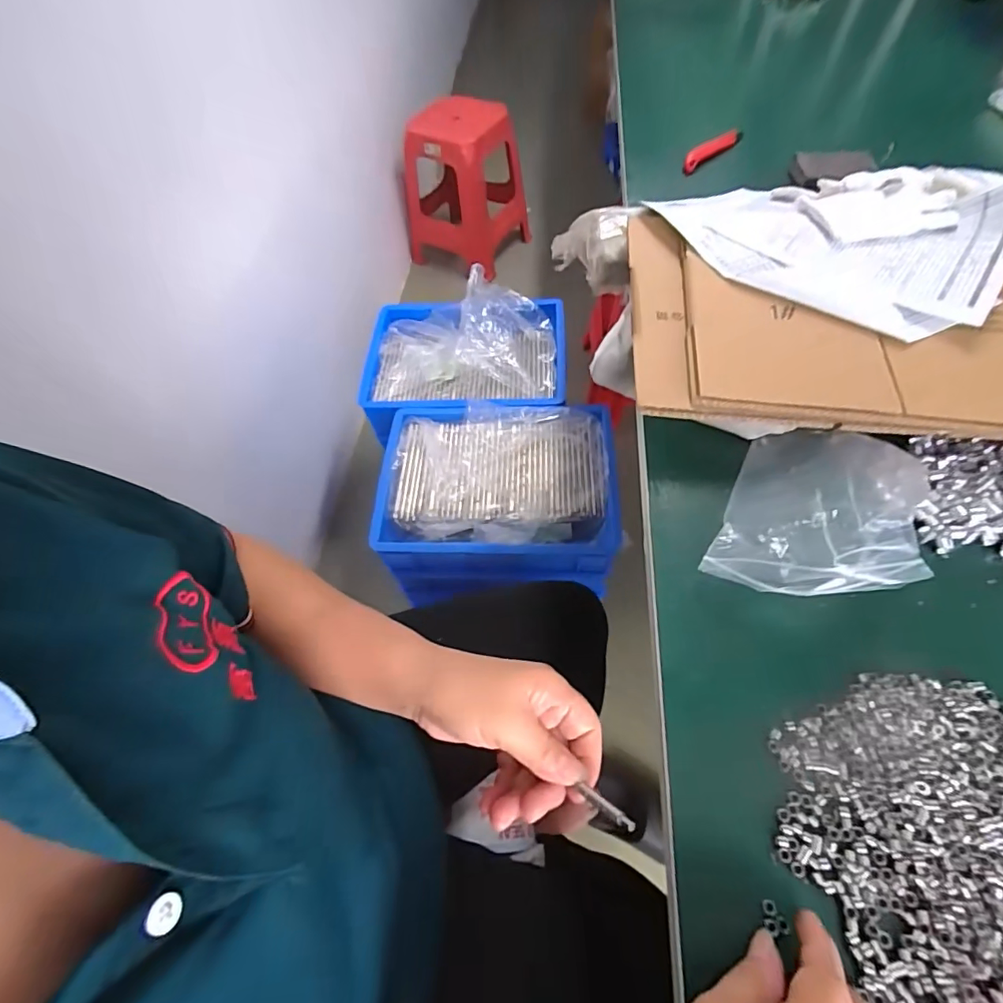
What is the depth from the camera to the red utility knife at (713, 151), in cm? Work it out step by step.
Opposite edges: (682, 168), (739, 131)
Actual size across the view ~ 10.1 cm
Size in the image = sqrt((739 - 682)**2 + (168 - 131)**2) = 68 px
Focal length ~ 500 px
Depth = focal length * actual size / size in the image = 500 * 10.1 / 68 = 74.3 cm
